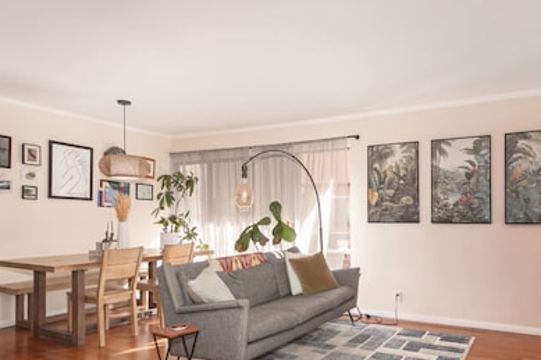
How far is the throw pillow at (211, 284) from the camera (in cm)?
332.8
